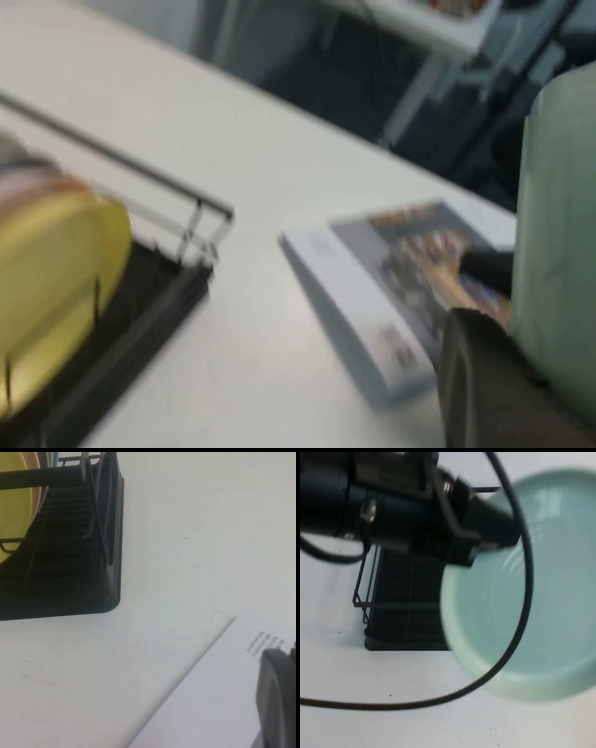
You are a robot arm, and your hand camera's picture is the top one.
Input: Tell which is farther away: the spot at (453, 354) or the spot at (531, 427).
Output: The spot at (453, 354).
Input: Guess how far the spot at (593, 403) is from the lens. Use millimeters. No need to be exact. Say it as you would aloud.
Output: Eighty-seven millimetres.
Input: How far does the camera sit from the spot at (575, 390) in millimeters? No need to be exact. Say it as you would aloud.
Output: Ninety millimetres.
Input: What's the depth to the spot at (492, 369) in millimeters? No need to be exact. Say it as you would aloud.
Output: Eighty-seven millimetres.
